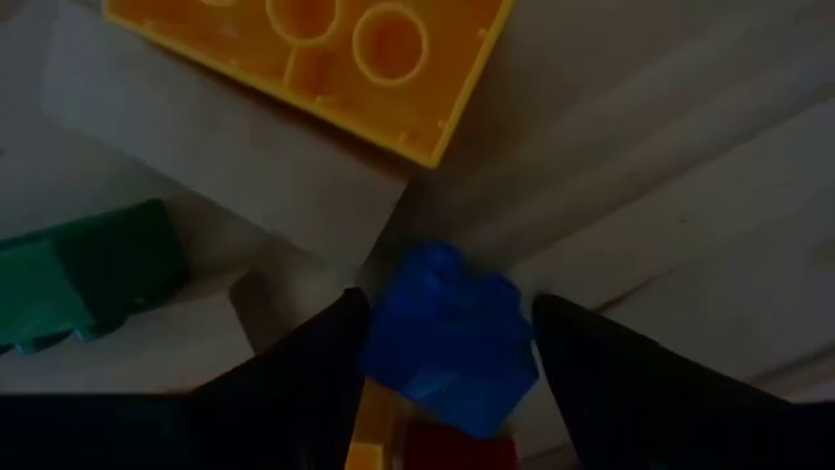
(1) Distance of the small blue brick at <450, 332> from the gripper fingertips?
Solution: 2.4 cm.
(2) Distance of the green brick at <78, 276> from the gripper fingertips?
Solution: 8.4 cm.
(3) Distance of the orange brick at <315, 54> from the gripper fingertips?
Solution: 6.9 cm.
